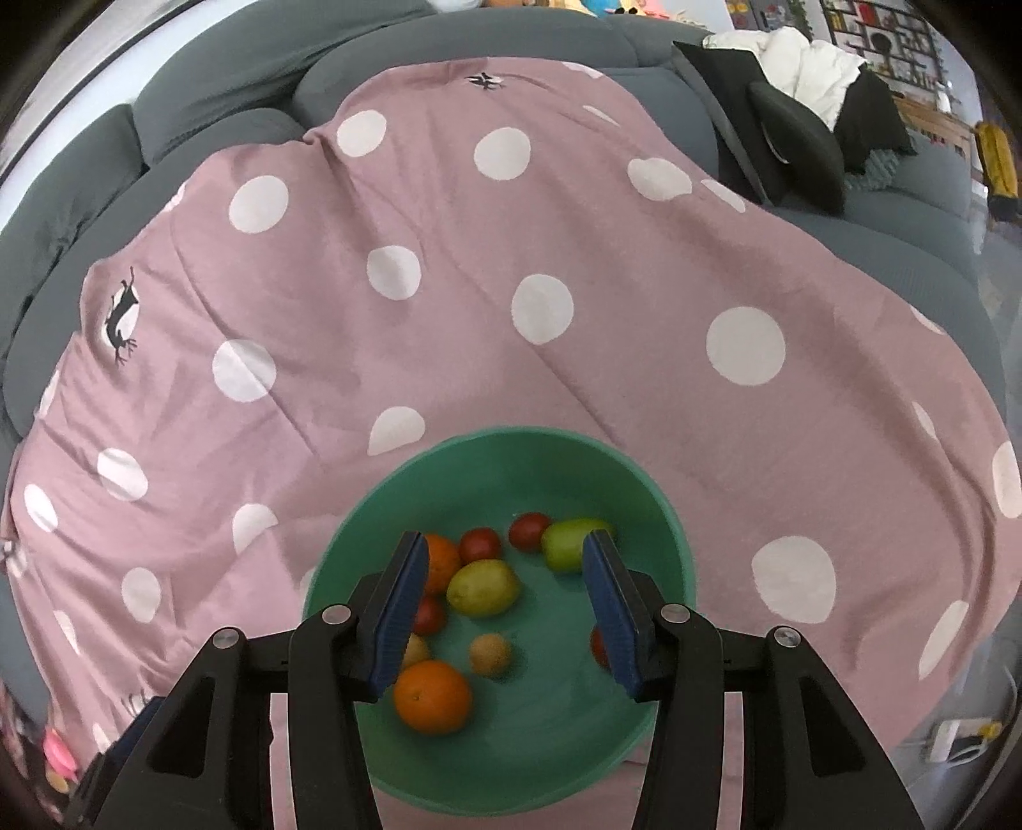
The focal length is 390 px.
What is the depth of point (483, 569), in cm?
22.1
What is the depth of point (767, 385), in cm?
25.9
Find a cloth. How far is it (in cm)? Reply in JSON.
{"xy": [388, 283], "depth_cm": 39.2}
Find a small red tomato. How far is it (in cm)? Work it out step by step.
Location: (527, 528)
Edge pixels: (519, 550), (537, 512)
Size in pixels = √((537 - 519)² + (550 - 512)²) = 42 px
Actual size ≈ 2.7 cm
Distance = focal length · actual size / size in pixels = 390 · 2.7 / 42 = 25.1 cm
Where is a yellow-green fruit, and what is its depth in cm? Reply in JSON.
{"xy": [484, 589], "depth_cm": 21.5}
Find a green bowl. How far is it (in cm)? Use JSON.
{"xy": [551, 727], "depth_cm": 17.2}
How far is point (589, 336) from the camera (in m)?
0.340
